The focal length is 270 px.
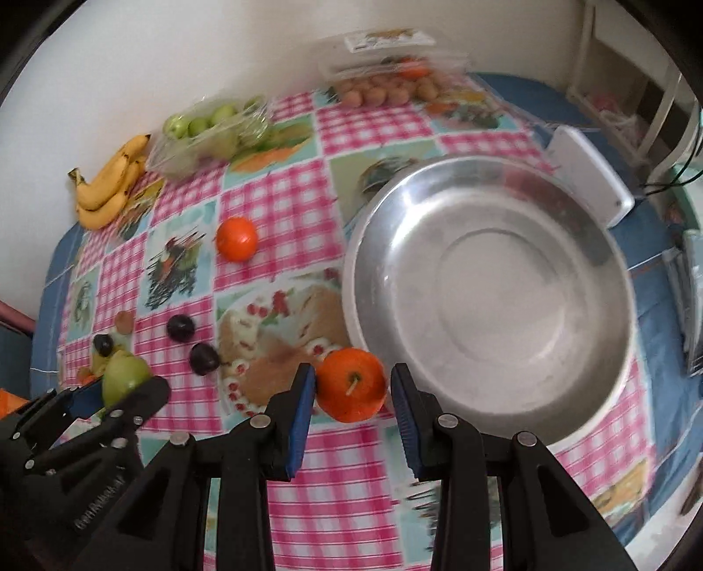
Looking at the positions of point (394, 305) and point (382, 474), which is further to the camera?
point (394, 305)

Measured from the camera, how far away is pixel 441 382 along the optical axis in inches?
6.61

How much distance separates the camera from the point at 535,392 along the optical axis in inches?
5.91

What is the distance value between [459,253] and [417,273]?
0.126 ft

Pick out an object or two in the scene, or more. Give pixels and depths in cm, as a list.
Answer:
- held orange [350, 384]: 11.1 cm
- green apple [123, 376]: 10.6 cm
- metal bowl [492, 298]: 17.9 cm

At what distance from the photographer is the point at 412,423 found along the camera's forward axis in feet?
0.259

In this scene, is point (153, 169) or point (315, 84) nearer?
point (153, 169)

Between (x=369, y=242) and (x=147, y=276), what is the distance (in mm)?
259

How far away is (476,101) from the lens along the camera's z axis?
0.856ft

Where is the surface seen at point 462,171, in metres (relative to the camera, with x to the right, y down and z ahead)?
(0.091, -0.106, 0.186)

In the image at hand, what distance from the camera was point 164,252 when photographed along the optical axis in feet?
0.836

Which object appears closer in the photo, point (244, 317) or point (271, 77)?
point (244, 317)

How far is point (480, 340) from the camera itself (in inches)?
6.78

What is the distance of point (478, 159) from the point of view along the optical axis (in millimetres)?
182

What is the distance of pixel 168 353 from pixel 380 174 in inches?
10.37

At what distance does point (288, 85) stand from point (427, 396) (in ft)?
1.470

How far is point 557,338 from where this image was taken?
15.8 cm

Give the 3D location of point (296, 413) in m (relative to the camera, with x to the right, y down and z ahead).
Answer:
(-0.018, 0.037, 0.082)
